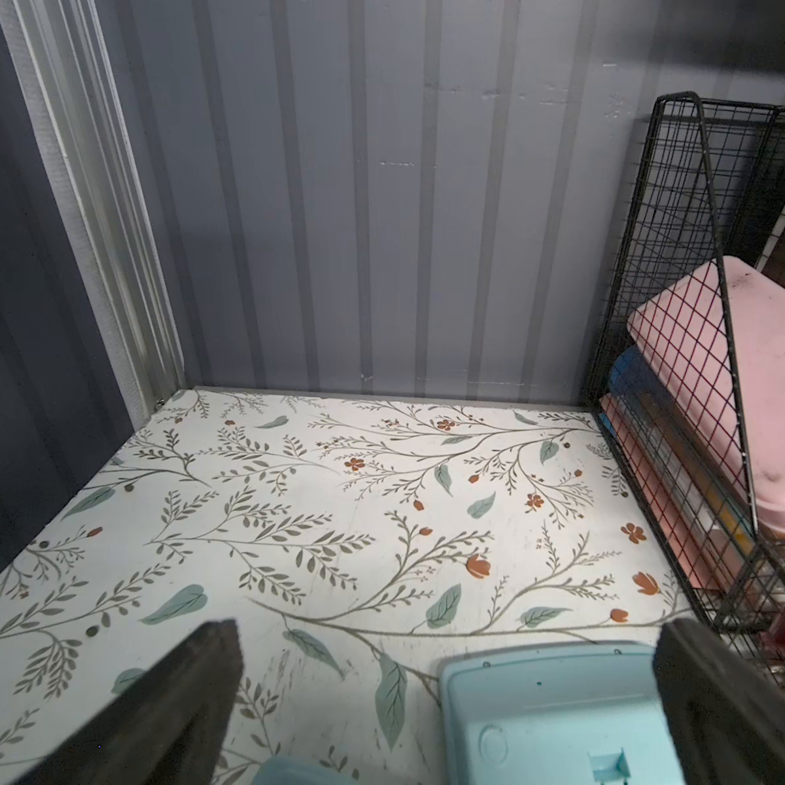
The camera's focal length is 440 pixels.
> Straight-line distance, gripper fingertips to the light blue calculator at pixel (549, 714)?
125 millimeters.
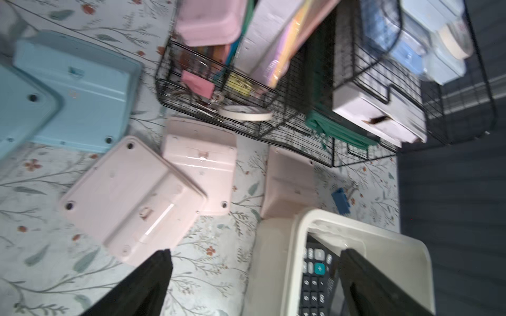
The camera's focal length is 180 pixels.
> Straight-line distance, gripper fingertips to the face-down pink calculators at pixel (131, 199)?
203 millimeters.
